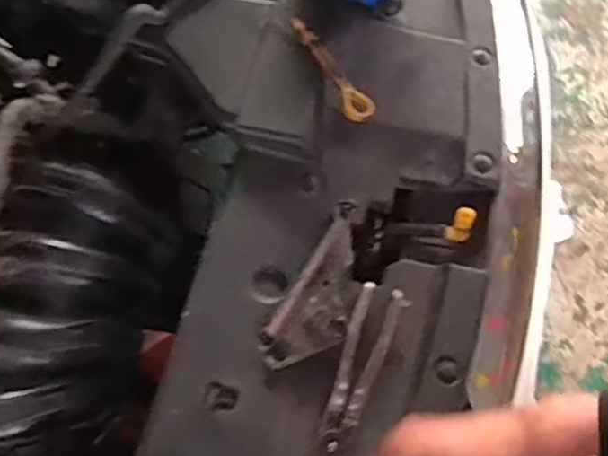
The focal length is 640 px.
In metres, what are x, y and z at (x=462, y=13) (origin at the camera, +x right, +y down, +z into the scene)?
(0.185, -0.246, 0.742)

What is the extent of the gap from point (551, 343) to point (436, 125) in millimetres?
926

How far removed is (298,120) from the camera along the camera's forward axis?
2.206 feet

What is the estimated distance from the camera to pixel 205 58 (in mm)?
691

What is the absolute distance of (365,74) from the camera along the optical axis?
0.69 metres

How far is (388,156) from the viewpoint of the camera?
2.262 ft

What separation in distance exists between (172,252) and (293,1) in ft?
1.04

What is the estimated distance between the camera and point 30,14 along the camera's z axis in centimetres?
92.3

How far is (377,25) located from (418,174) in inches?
6.96

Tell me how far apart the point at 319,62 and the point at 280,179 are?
0.13m

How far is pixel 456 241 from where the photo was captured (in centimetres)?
64.7

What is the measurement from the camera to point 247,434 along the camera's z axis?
56.4 cm

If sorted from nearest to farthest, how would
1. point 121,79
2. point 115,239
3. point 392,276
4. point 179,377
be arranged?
point 179,377, point 392,276, point 115,239, point 121,79

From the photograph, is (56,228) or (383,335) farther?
(56,228)

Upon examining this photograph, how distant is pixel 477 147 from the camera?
0.67 m

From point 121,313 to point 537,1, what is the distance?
1547 mm

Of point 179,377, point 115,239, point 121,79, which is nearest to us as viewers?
point 179,377

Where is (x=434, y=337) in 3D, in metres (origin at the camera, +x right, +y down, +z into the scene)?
(0.124, 0.105, 0.595)

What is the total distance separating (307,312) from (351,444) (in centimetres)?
12.8

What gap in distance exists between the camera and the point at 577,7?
181.6 centimetres

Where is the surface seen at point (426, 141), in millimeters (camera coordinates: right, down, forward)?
(132, -92, 683)

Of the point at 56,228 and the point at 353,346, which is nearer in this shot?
the point at 353,346
